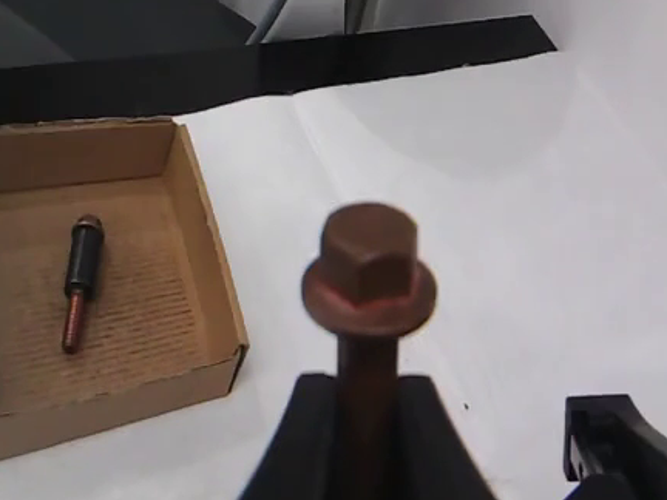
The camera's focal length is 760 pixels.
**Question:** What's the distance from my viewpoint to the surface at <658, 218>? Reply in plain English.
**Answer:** From the lens, the surface at <658, 218> is about 0.527 m away.

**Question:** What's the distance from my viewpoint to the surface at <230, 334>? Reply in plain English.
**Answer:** From the lens, the surface at <230, 334> is about 0.373 m away.

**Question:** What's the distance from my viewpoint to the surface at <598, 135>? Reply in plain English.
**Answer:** From the lens, the surface at <598, 135> is about 0.567 m away.

